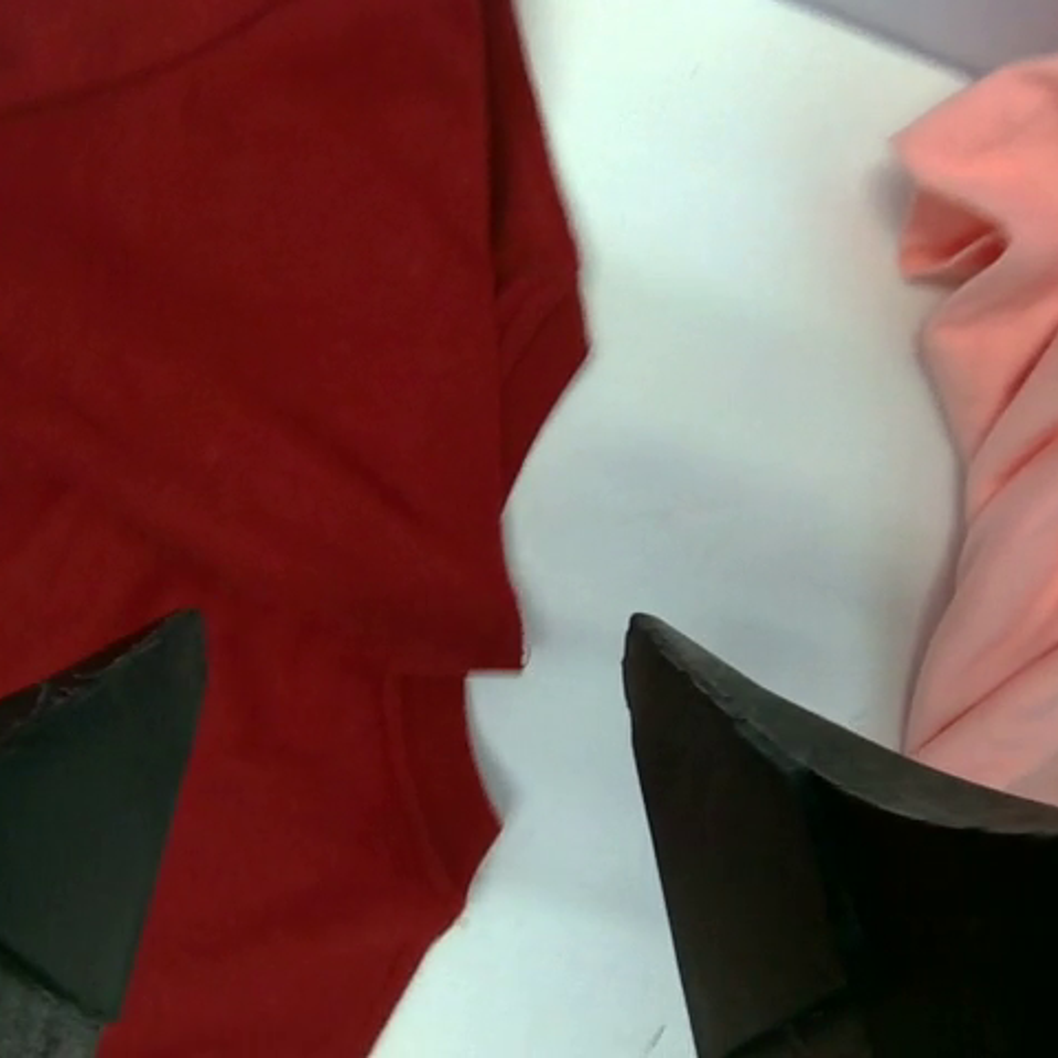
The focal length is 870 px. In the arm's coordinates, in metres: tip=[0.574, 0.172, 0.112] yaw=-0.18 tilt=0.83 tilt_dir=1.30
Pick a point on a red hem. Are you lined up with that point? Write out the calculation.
Red hem: pixel (497, 644)
Going straight down, the gripper lands at: (396, 580)
Gap right in the picture ≈ 0.028 m
Gap up in the picture ≈ -0.018 m
Picture right, in the arm's axes = (cos(yaw), sin(yaw)) = (cos(-0.18), sin(-0.18)) = (0.984, -0.179)
Picture up, in the arm's axes = (-sin(yaw), cos(yaw)) = (0.179, 0.984)
Move = gap right × picture right + gap up × picture up = 0.028 × (0.984, -0.179) + (-0.018) × (0.179, 0.984) = (0.024, -0.023) m
Target = tip + move = (0.574, 0.172) + (0.024, -0.023) = (0.598, 0.149) m
Distance to move = √(0.024² + (-0.023)²) = 0.033 m
Lined up (within 0.02 m)? 0.033 ≥ 0.02, so no
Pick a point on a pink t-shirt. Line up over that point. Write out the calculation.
Pink t-shirt: pixel (1021, 441)
Going straight down, the gripper lands at: (396, 580)
Gap right in the picture ≈ 0.164 m
Gap up in the picture ≈ 0.036 m
Picture right, in the arm's axes = (cos(yaw), sin(yaw)) = (cos(-0.18), sin(-0.18)) = (0.984, -0.179)
Picture up, in the arm's axes = (-sin(yaw), cos(yaw)) = (0.179, 0.984)
Move = gap right × picture right + gap up × picture up = 0.164 × (0.984, -0.179) + 0.036 × (0.179, 0.984) = (0.168, 0.006) m
Target = tip + move = (0.574, 0.172) + (0.168, 0.006) = (0.742, 0.178) m
Distance to move = √(0.168² + 0.006²) = 0.168 m
Lined up to begin with (within 0.02 m)? 0.168 ≥ 0.02, so no
